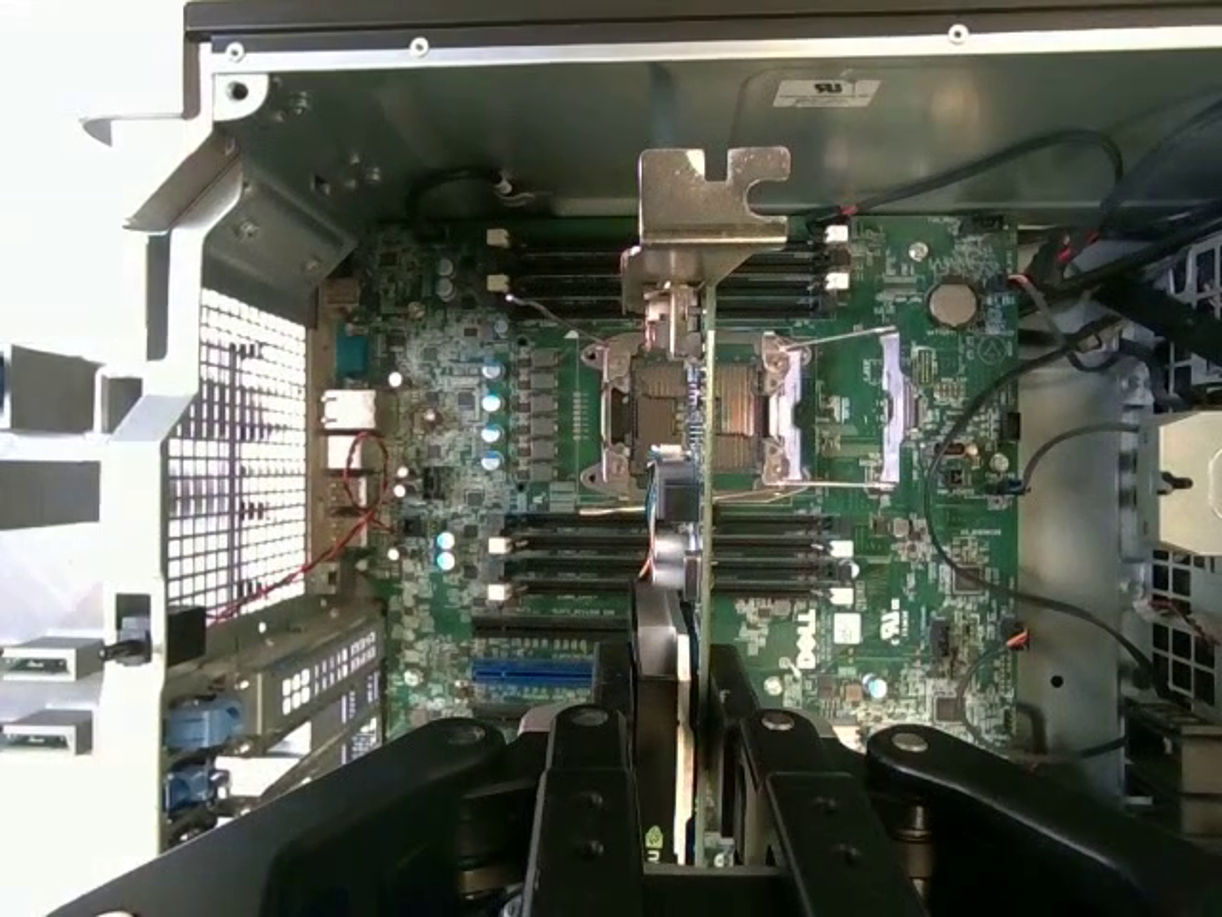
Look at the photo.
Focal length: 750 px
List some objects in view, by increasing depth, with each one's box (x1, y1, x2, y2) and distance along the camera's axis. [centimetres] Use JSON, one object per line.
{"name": "black cable", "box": [802, 128, 1125, 227], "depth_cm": 24.7}
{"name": "black cable", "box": [1094, 99, 1222, 231], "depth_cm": 28.2}
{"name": "black cable", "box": [1043, 212, 1222, 302], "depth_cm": 31.8}
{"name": "black RAM slot", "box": [714, 581, 817, 598], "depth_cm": 33.2}
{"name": "black RAM slot", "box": [514, 529, 647, 550], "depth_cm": 33.6}
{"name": "CPU socket", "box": [582, 332, 802, 499], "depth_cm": 33.6}
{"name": "black RAM slot", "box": [506, 554, 643, 577], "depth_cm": 33.7}
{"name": "black RAM slot", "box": [504, 512, 645, 535], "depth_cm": 33.7}
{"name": "black RAM slot", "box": [472, 613, 628, 642], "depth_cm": 33.7}
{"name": "blue expansion slot", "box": [472, 659, 592, 686], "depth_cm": 33.8}
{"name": "black RAM slot", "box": [514, 575, 634, 596], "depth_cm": 33.8}
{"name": "green motherboard", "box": [332, 216, 1018, 745], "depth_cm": 34.1}

